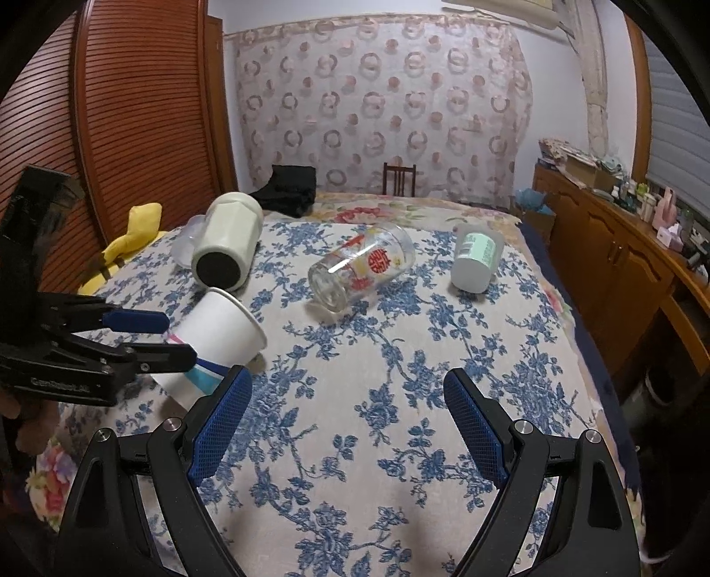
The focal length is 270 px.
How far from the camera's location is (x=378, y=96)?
1.586m

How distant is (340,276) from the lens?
246mm

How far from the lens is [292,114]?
1755 millimetres

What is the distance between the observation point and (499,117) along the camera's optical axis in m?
1.430

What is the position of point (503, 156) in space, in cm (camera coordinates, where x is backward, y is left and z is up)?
(-158.6, -114.9, 102.2)

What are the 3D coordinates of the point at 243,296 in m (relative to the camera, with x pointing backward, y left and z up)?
(-0.297, 0.120, -0.002)

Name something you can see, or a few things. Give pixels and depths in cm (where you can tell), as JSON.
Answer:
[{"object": "bed", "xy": [400, 400], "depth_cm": 19.0}, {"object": "glass", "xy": [362, 270]}, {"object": "green cup", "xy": [476, 258], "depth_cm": 26.2}]

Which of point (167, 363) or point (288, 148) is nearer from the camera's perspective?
point (167, 363)

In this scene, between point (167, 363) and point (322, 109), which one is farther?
point (322, 109)

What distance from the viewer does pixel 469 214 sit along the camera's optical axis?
1180 mm

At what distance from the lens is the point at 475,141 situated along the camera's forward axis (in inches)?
63.11

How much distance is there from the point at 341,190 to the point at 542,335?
2066 millimetres

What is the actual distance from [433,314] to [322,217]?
3.355 ft

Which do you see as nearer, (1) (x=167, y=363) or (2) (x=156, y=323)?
(1) (x=167, y=363)

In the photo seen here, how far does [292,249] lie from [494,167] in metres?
1.943

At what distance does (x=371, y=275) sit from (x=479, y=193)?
1.991 metres

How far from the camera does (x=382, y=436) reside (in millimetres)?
166

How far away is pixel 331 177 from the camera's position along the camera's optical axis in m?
2.027
